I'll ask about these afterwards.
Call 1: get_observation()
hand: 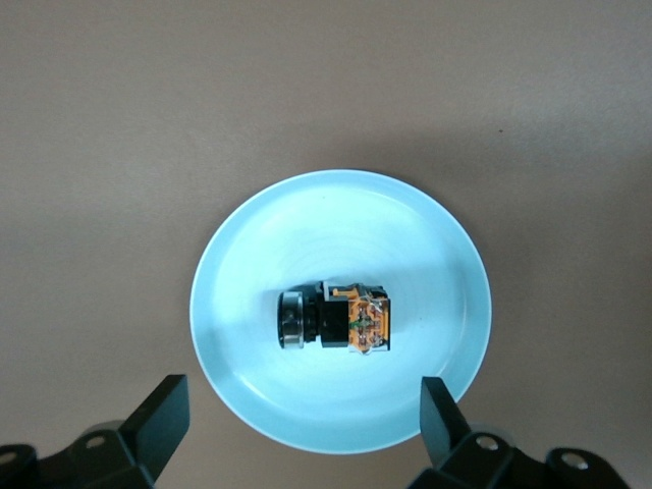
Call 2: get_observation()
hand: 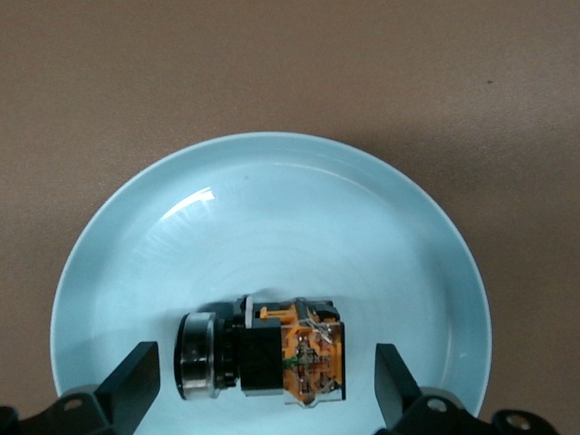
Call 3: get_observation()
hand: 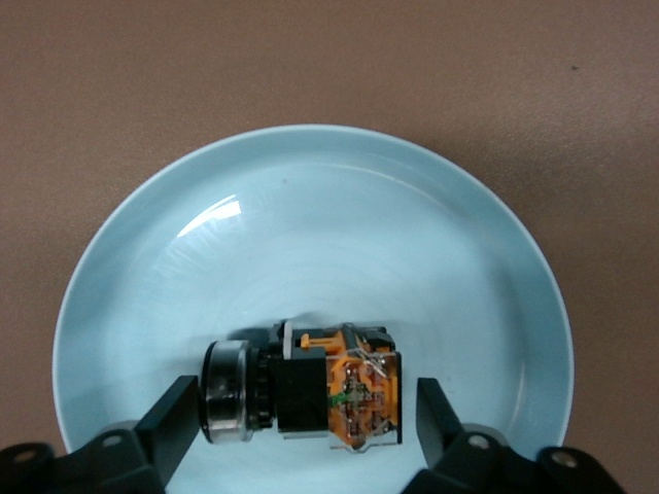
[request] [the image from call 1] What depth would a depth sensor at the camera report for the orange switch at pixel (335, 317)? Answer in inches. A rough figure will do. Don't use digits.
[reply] nine inches
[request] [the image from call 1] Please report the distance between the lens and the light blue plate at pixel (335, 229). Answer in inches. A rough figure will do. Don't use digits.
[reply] ten inches
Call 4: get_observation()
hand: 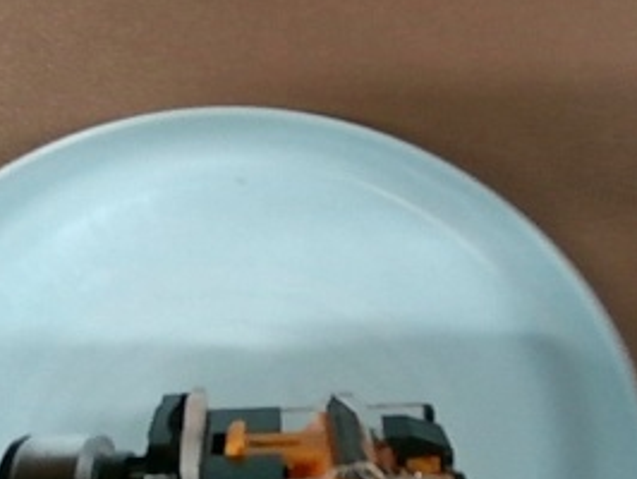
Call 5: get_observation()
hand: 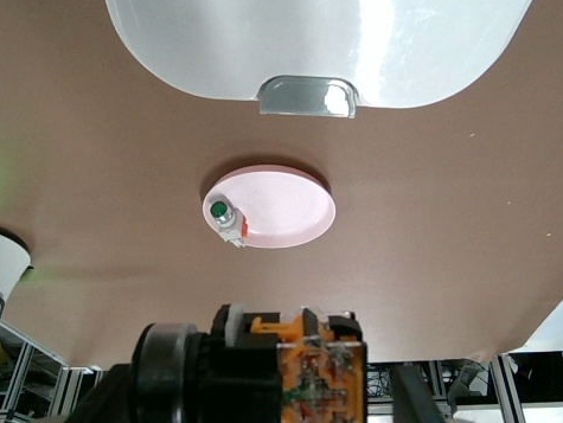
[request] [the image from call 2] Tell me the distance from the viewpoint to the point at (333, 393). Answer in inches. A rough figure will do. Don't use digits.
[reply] six inches
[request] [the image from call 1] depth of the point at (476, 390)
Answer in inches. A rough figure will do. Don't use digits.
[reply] eleven inches
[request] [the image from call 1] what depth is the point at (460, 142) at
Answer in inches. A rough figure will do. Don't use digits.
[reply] nine inches
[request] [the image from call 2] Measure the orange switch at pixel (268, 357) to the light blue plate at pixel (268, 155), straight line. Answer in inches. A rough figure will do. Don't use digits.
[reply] three inches
